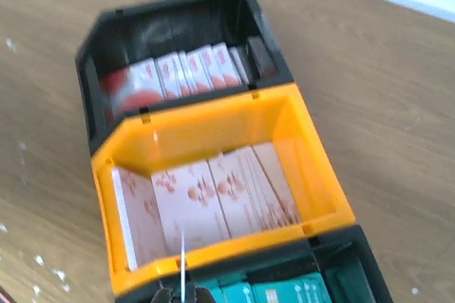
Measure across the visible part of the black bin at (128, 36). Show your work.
Real span ≈ 17.9 cm
Opposite edges: (81, 89), (267, 21)
Span in pixels = √((267 − 81)² + (89 − 21)²) = 198 px
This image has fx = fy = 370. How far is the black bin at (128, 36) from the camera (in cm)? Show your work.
Distance from the camera = focal length × real span ÷ span in pixels = 370 × 17.9 ÷ 198 = 33.4 cm
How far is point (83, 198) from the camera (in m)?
0.348
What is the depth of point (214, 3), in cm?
34.5
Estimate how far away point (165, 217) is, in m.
0.328
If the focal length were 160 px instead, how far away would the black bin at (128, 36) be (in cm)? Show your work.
Distance from the camera = focal length × real span ÷ span in pixels = 160 × 17.9 ÷ 198 = 14.5 cm
